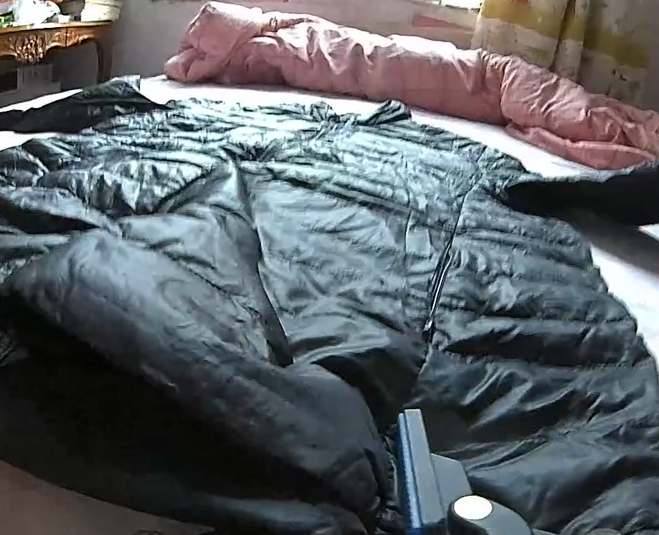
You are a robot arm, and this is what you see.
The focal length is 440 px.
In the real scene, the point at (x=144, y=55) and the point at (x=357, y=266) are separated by 69 inches, point to point.
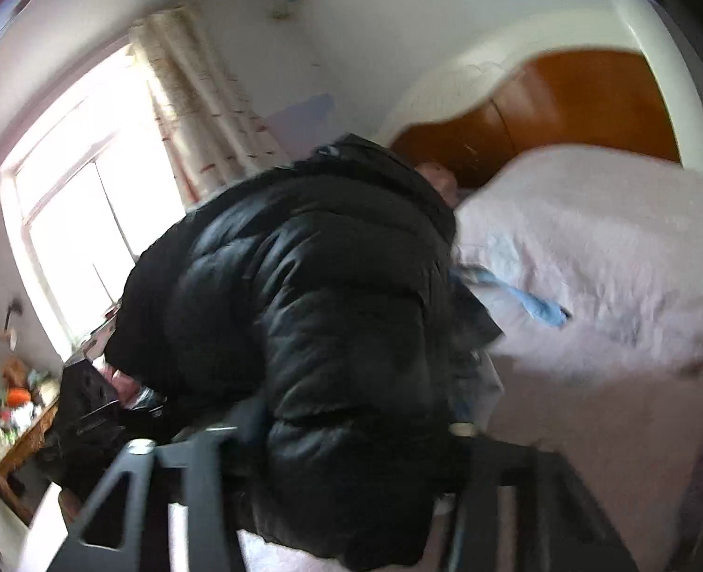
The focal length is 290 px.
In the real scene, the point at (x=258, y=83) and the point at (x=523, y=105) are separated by 51 inches, point to point.
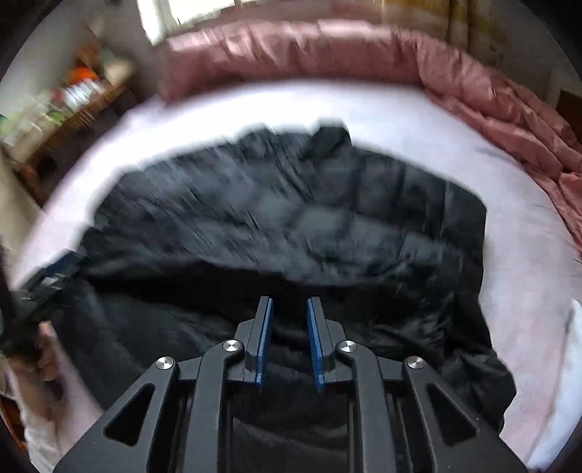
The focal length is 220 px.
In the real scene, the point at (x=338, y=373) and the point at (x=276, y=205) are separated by 7 inches, point to point.
